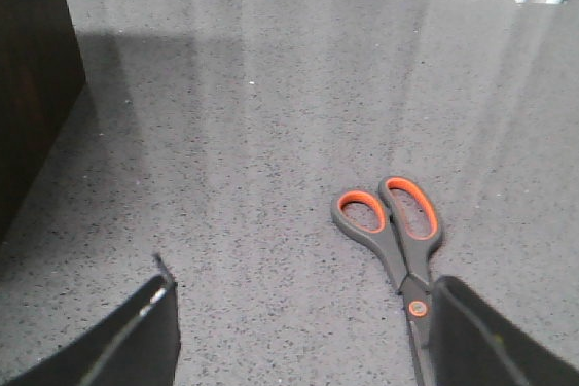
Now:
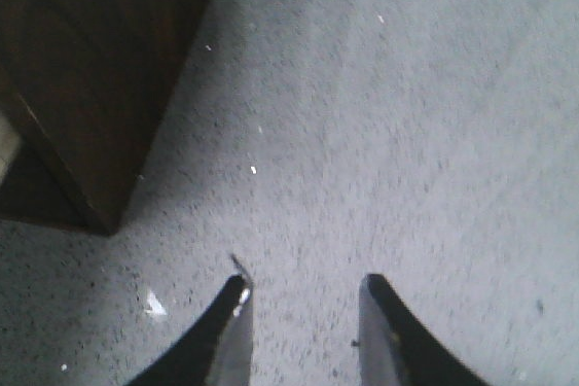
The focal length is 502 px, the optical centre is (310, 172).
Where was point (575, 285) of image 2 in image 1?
[466, 268]
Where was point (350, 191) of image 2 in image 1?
[235, 223]
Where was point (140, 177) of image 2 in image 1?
[3, 243]
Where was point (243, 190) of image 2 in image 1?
[120, 239]
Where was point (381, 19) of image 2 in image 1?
[252, 82]
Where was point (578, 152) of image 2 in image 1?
[446, 160]
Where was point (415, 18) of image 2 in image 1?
[284, 78]
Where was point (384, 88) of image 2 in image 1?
[260, 133]
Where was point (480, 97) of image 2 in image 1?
[351, 129]
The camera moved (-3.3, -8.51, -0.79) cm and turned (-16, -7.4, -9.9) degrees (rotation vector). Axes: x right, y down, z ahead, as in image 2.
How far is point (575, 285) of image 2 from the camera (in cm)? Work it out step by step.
In image 1: (466, 268)
Lens distortion: small
With the camera's turn undone = (466, 268) rotated by (16, 7.4, 9.9) degrees = (529, 160)
Parallax in y = 160 - 285 = -125 px
Pixels from centre = 160 - 172 = -12 px
Depth = (focal length * move down - pixels from centre * move ahead) / parallax = (502 * (-8.51) - (-12) * (-0.79)) / (-125) = (-4272.02 - 9.48) / (-125) = -4281.5 / (-125) = 34.3 cm
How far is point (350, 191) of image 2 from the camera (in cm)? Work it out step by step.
In image 1: (235, 223)
Lens distortion: small
With the camera's turn undone = (235, 223) rotated by (16, 7.4, 9.9) degrees = (304, 74)
Parallax in y = 74 - 191 = -117 px
Pixels from centre = 74 - 172 = -98 px
Depth = (focal length * move down - pixels from centre * move ahead) / parallax = (502 * (-8.51) - (-98) * (-0.79)) / (-117) = (-4272.02 - 77.42) / (-117) = -4349.44 / (-117) = 37.2 cm
